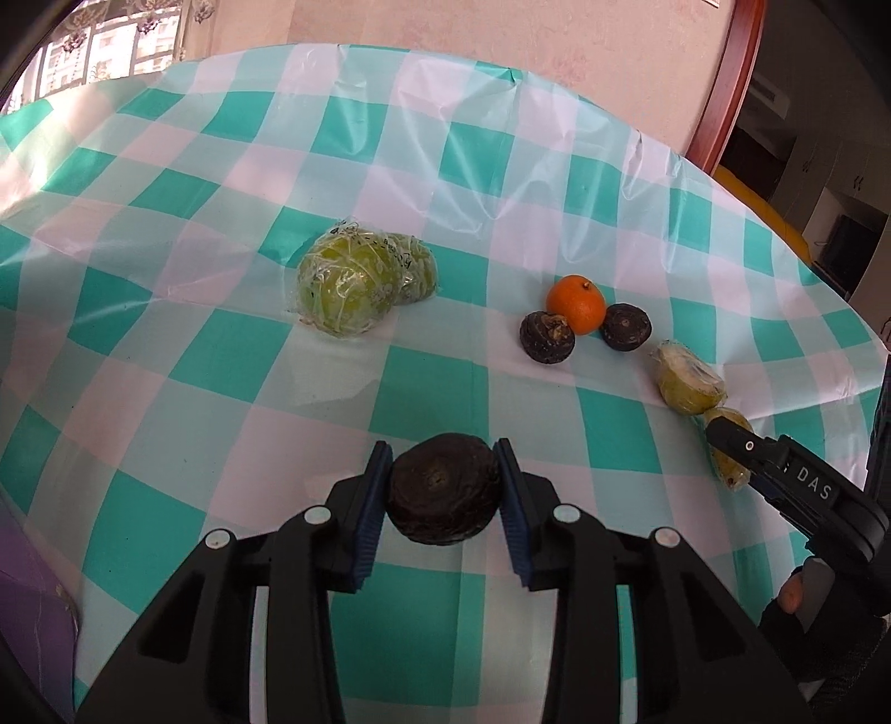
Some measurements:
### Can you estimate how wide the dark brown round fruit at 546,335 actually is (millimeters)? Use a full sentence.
The physical width of the dark brown round fruit at 546,335 comes out to 35 millimeters.

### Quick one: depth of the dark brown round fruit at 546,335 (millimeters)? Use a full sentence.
The depth of the dark brown round fruit at 546,335 is 198 millimeters.

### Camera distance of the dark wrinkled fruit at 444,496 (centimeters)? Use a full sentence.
Relative to the camera, the dark wrinkled fruit at 444,496 sits at a depth of 9.5 centimeters.

